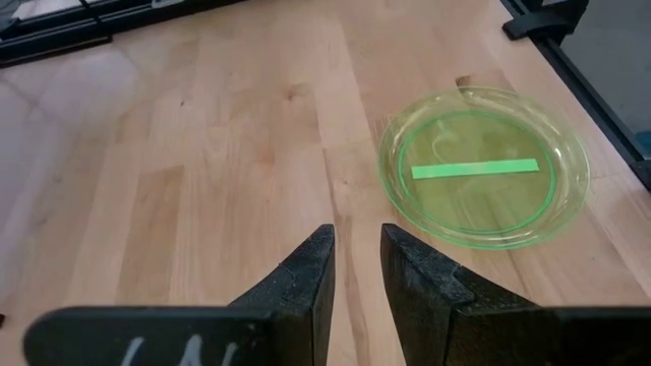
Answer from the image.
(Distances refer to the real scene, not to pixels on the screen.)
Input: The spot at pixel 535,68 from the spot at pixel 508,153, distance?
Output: Around 11.0 cm, point to point.
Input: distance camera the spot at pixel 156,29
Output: Around 47.7 cm.
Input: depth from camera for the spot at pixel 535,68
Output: Approximately 31.6 cm.
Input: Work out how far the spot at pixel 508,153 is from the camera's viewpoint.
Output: 27.2 cm from the camera.
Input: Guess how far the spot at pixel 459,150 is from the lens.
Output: It's 28.2 cm away.
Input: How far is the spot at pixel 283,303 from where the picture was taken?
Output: Roughly 5.9 cm.
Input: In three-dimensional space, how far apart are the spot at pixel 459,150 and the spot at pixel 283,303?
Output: Estimated: 25.8 cm.
